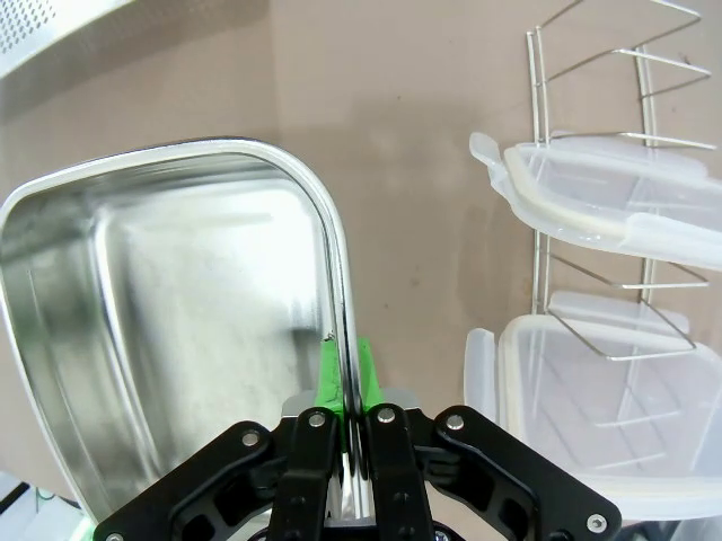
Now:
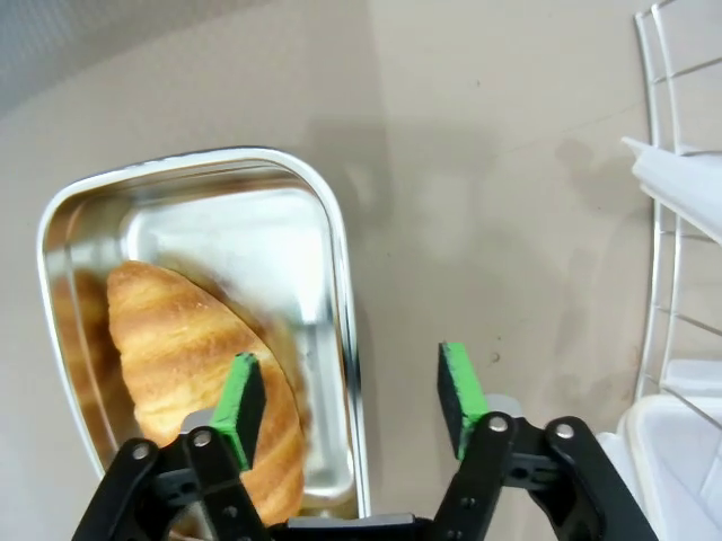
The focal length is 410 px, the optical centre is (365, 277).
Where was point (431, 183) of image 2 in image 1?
[366, 167]
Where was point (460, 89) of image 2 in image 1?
[386, 104]
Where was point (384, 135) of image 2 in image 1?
[335, 138]
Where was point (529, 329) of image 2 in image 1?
[438, 263]
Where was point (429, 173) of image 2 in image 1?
[365, 161]
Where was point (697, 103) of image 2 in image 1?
[581, 96]
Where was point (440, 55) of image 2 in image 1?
[372, 82]
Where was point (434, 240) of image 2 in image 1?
[369, 204]
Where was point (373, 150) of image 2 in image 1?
[329, 147]
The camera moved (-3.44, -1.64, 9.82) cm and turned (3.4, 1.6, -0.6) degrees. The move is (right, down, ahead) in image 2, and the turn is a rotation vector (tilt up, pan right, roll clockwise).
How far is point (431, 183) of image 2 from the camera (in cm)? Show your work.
Same point in image 1: (366, 167)
Lens distortion: small
Without the rotation = (366, 167) rotated by (-3.4, -1.6, 0.6) degrees = (356, 193)
Shift in x = 356 - 431 = -75 px
Pixels from centre = 356 - 365 = -9 px
Depth = (focal length × move right - pixels from centre × move ahead) / shift = (410 × (-3.44) - (-9) × 9.82) / (-75) = (-1410.4 - (-88.38)) / (-75) = -1322.02 / (-75) = 17.6 cm
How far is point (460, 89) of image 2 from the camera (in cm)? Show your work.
Same point in image 1: (386, 104)
Lens distortion: too large to triangulate
Depth by eye ≈ 16.4 cm
